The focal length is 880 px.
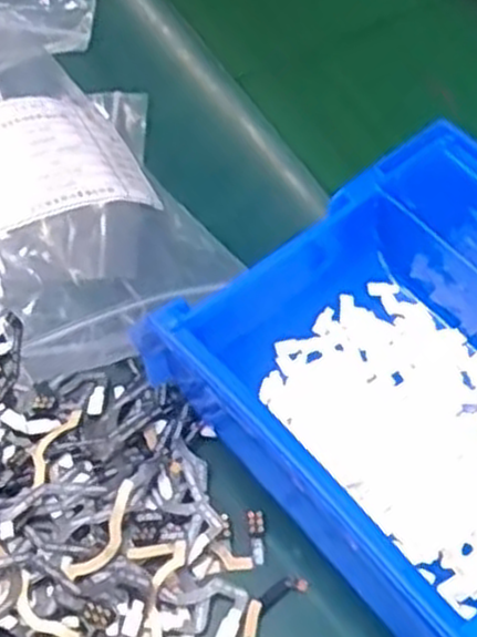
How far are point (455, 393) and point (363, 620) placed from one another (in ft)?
0.27

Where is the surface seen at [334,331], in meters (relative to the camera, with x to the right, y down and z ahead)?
(0.033, 0.005, 0.304)

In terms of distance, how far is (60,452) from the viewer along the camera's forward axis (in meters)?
0.28

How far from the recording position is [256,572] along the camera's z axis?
0.857ft

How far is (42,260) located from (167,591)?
0.14 meters

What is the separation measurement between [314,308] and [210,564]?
9.4 centimetres

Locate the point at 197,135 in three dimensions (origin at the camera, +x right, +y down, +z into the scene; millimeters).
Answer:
(-17, -77, 379)

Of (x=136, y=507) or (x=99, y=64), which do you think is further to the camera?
(x=99, y=64)

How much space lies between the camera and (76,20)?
42.3 centimetres

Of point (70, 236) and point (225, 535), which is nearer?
point (225, 535)

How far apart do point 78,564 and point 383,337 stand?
126 mm

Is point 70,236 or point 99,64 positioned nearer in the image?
point 70,236

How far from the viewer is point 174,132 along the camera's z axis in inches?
15.06

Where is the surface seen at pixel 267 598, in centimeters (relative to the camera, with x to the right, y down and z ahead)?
(0.9, 8.3, 25.5)

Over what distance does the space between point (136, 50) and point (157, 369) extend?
17.8 centimetres

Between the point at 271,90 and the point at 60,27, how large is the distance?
10.9 centimetres

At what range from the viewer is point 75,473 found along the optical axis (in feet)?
0.91

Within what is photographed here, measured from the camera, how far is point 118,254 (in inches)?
13.20

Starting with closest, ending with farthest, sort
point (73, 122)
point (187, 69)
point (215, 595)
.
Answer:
point (215, 595) < point (73, 122) < point (187, 69)

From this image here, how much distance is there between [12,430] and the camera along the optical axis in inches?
11.56

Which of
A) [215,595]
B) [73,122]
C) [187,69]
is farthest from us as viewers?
[187,69]

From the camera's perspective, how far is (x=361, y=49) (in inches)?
18.39

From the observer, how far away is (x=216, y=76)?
15.45 inches
